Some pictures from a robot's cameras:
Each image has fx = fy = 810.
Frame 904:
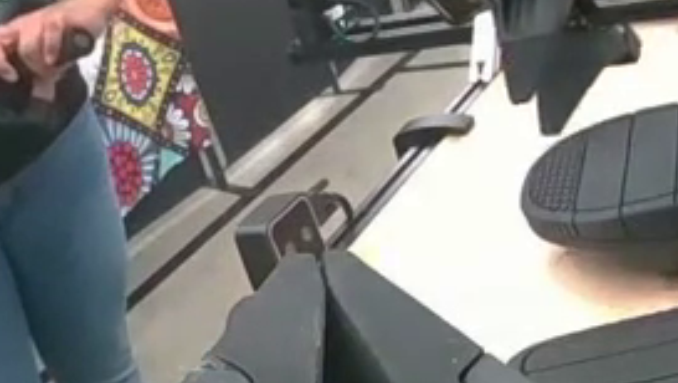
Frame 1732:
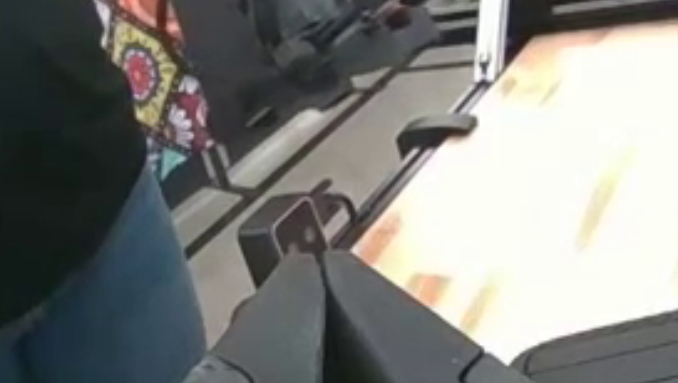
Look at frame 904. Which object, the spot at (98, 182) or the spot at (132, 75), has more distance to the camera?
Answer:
spot at (132, 75)
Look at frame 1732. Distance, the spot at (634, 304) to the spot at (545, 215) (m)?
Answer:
0.10
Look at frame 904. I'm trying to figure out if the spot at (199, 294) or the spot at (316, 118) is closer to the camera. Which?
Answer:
spot at (199, 294)
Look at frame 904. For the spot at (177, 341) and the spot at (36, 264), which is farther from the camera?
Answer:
spot at (177, 341)
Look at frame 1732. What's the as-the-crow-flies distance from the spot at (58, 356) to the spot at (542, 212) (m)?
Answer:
0.37
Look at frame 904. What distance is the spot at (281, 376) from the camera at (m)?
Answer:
0.07
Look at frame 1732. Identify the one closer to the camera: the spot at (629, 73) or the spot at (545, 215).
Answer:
spot at (545, 215)
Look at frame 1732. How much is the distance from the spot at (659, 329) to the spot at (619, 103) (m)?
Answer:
0.33
